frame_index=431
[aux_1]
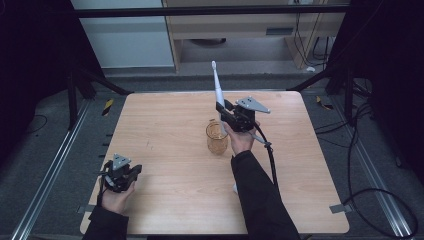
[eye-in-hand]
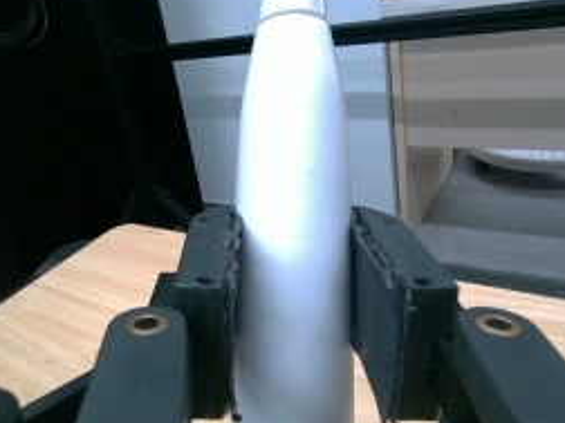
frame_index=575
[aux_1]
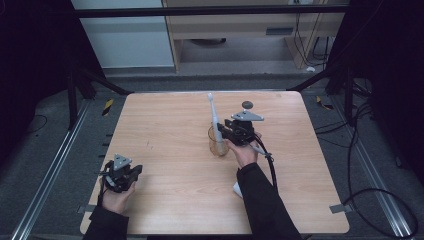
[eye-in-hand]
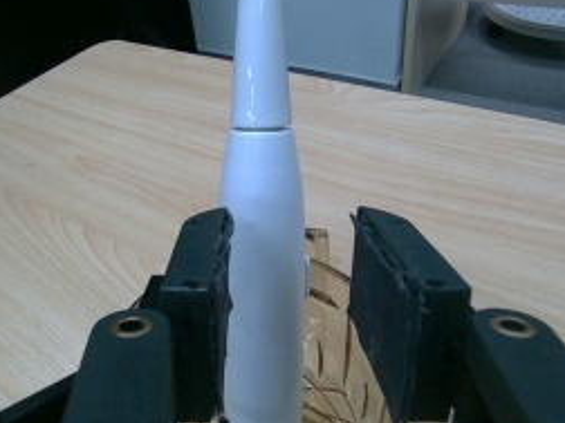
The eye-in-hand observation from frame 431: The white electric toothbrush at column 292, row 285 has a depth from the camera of 94 mm.
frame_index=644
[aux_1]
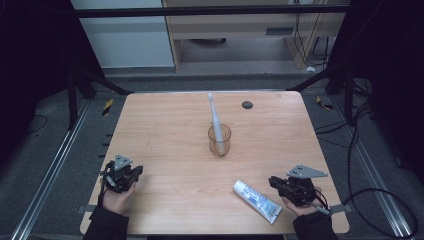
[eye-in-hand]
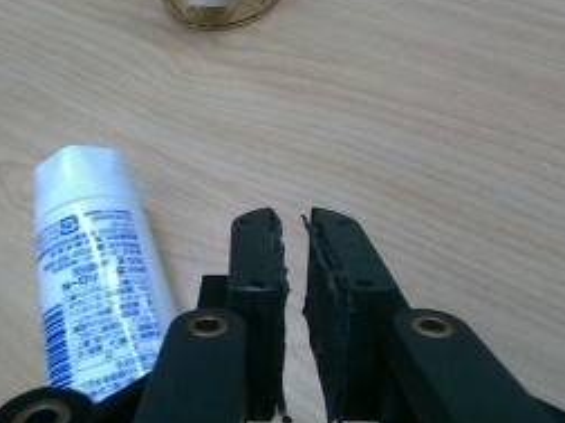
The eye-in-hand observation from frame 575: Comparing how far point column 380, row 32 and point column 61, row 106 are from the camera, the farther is point column 380, row 32.
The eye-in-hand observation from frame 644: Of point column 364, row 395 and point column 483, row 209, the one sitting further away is point column 483, row 209.
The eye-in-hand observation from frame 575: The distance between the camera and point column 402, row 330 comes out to 77 mm.
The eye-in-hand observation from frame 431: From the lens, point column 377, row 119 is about 1341 mm away.
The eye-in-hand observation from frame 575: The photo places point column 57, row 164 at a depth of 364 mm.
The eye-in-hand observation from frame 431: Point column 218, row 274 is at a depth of 76 mm.
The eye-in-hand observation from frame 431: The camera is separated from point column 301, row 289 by 94 mm.
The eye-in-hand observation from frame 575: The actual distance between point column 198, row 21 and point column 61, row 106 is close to 1201 mm.
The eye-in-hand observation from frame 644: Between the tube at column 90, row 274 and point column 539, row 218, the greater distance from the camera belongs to point column 539, row 218.
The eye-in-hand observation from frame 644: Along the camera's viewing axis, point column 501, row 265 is 178 mm out.
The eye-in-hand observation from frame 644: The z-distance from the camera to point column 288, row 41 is 258 mm.
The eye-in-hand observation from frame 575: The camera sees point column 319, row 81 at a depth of 427 mm.
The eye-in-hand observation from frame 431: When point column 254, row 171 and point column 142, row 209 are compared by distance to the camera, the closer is point column 254, row 171.
